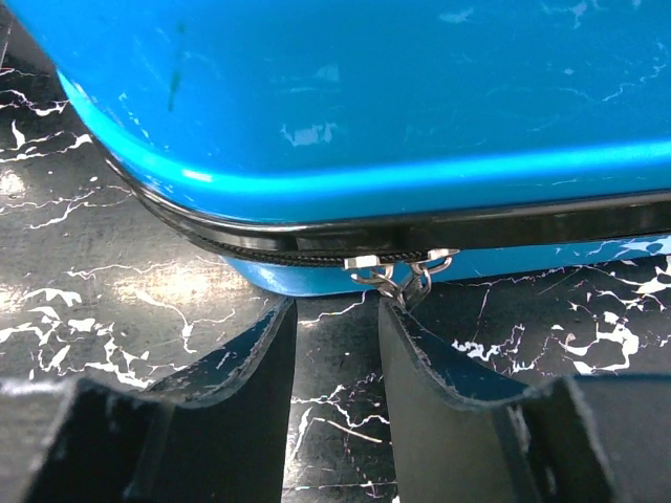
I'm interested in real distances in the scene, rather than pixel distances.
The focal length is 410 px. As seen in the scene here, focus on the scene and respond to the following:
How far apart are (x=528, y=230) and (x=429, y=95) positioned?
46mm

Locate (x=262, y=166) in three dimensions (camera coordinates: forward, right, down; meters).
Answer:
(0.087, -0.016, -0.019)

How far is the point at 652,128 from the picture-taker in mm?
85

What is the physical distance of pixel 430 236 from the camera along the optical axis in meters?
0.100

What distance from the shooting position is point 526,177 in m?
0.089

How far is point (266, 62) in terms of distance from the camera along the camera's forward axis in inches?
2.65

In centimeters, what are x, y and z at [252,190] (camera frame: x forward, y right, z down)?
(9.0, -1.9, -1.4)

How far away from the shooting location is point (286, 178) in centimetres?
9.0

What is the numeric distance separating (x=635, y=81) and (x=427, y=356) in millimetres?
66

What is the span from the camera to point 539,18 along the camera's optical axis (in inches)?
2.49

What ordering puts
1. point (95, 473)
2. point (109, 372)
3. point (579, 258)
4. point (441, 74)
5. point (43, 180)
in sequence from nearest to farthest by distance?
point (95, 473) < point (441, 74) < point (579, 258) < point (109, 372) < point (43, 180)

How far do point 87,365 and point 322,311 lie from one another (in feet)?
0.431

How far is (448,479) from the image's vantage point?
65mm

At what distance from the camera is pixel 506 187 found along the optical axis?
91 mm

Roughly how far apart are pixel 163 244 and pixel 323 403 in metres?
0.132

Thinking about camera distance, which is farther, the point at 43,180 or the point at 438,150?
the point at 43,180

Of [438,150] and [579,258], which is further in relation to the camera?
[579,258]

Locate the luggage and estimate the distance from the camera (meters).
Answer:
(418,94), 0.073 meters
